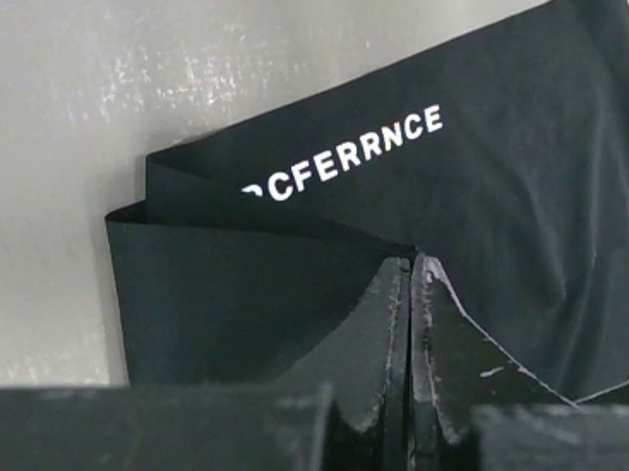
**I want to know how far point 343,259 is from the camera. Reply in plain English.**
Measured from the camera, point 343,259 is 205 millimeters away.

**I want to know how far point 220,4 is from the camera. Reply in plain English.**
The picture puts point 220,4 at a depth of 174 millimeters.

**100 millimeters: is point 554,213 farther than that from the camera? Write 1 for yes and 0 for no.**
1

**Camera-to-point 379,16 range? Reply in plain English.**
From the viewpoint of this photo, point 379,16 is 198 millimeters away.

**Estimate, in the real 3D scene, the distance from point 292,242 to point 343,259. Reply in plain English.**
Between point 292,242 and point 343,259, the distance is 19 millimeters.

